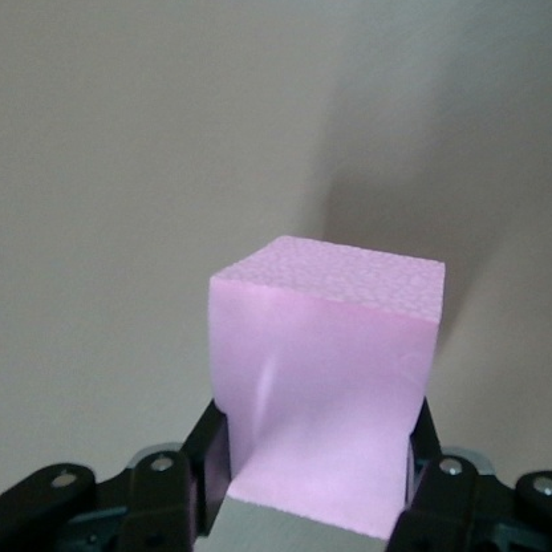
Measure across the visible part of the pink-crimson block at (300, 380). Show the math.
Physical span ≈ 5.5 cm
Endpoints: (212, 365), (421, 401)
Apparent span = √((421 − 212)² + (401 − 365)²) = 212 px
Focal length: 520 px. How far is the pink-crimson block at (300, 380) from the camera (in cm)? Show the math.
Depth = focal length × physical span ÷ apparent span = 520 × 5.5 ÷ 212 = 13.5 cm
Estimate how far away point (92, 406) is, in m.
0.246
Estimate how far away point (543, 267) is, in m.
0.219
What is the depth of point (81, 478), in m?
0.108
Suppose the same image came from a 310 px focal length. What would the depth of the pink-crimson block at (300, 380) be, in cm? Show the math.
Depth = focal length × physical span ÷ apparent span = 310 × 5.5 ÷ 212 = 8.0 cm
